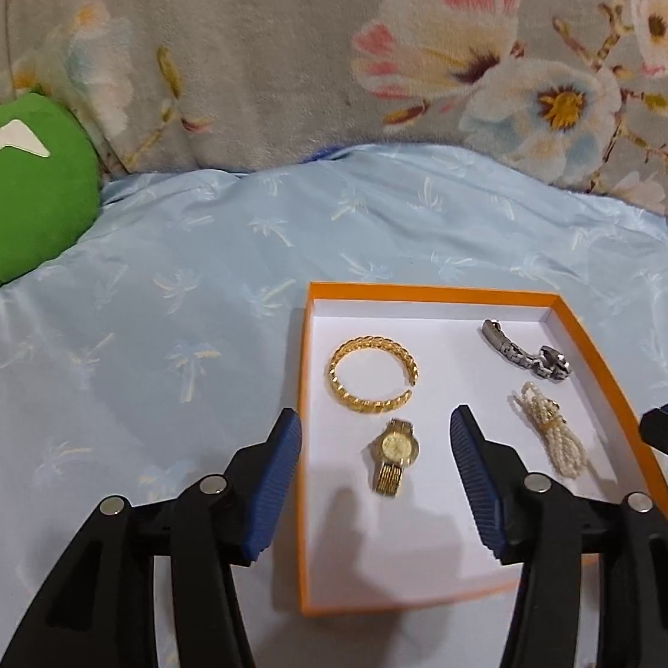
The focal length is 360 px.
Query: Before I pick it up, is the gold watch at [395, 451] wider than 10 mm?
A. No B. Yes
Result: B
